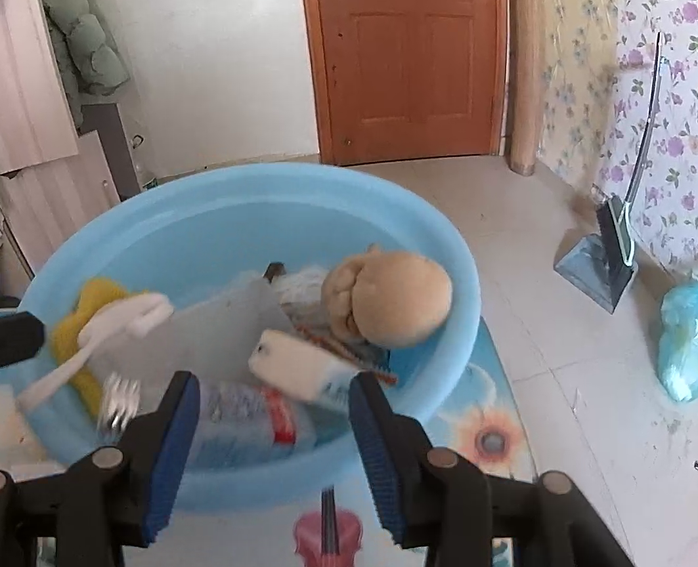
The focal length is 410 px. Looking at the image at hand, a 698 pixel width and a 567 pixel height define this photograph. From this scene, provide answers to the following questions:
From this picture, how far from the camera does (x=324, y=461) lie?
0.116 m

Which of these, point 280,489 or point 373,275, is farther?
point 373,275

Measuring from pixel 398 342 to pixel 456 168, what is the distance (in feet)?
5.380

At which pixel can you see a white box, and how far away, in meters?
(298, 368), 0.162 meters

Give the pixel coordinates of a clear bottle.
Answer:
(252,416)

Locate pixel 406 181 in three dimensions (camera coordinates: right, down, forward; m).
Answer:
(0.236, -0.402, 1.570)

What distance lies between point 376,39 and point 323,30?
209mm

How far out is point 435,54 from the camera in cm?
142.5

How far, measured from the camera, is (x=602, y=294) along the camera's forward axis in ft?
3.465

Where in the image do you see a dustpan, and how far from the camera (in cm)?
[601, 265], 113.2 cm

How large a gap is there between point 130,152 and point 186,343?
4.494ft

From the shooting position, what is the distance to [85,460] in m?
0.067

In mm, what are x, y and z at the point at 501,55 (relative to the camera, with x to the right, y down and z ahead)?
(701, -957, 1456)

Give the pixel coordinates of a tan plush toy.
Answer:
[391,306]

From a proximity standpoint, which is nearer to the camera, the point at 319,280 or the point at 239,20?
the point at 319,280

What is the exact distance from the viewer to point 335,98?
4.818 ft

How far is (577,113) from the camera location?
126.9 centimetres

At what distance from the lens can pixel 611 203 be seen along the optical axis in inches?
41.71

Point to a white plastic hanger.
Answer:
[111, 335]

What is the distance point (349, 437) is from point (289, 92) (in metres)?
1.530

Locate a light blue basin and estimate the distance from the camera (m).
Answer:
(410, 220), 0.239 m

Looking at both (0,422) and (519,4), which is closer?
(0,422)

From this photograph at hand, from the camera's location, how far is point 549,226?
1337 mm
